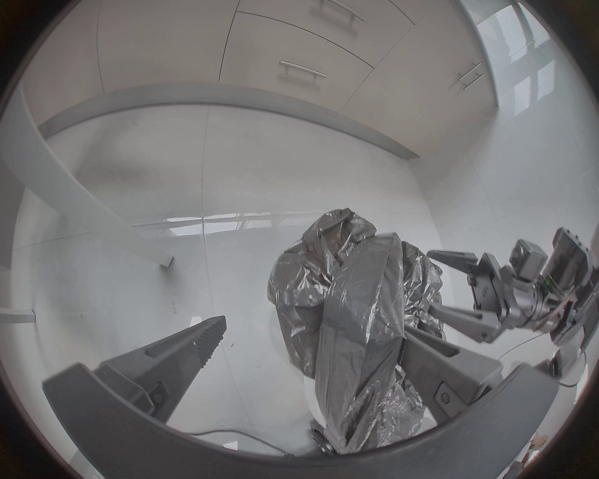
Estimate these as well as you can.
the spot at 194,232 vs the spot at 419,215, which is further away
The spot at 419,215
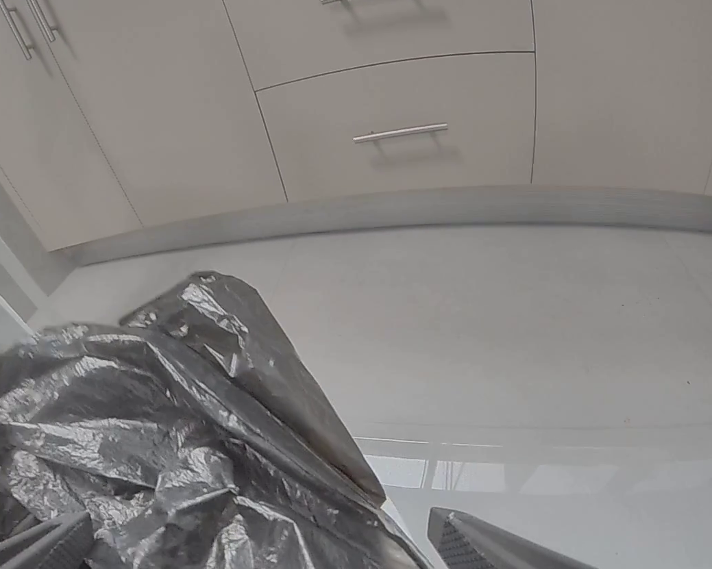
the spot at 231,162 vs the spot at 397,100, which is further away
The spot at 231,162
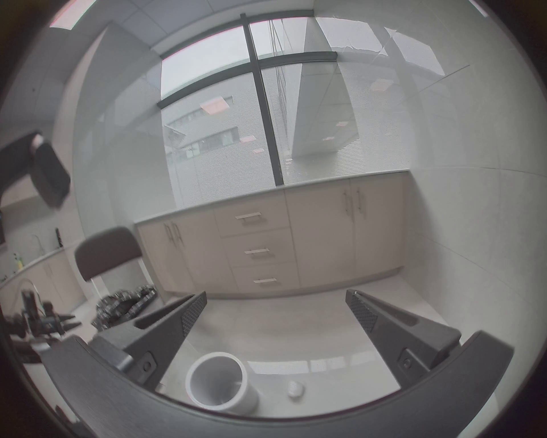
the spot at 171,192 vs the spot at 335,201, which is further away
The spot at 171,192
